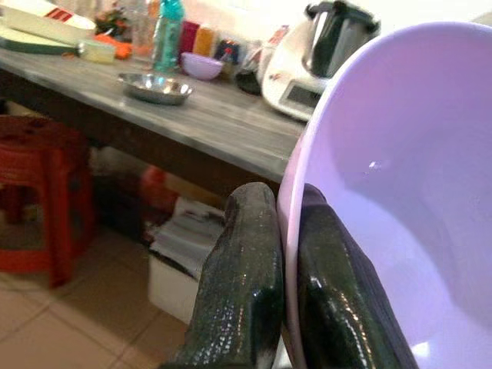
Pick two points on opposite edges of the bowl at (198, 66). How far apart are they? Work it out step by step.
Actual size ≈ 12.1 cm
Edges: (182, 63), (220, 72)
Size in the image = √((220 - 182)² + (72 - 63)²) = 39 px
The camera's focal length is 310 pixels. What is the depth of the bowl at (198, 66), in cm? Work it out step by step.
Distance from the camera = focal length × actual size / size in the image = 310 × 12.1 / 39 = 96.2 cm
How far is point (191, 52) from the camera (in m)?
1.103
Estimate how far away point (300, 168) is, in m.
0.071
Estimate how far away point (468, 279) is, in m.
0.134
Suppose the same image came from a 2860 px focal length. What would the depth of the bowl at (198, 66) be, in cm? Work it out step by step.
Distance from the camera = focal length × actual size / size in the image = 2860 × 12.1 / 39 = 887.3 cm
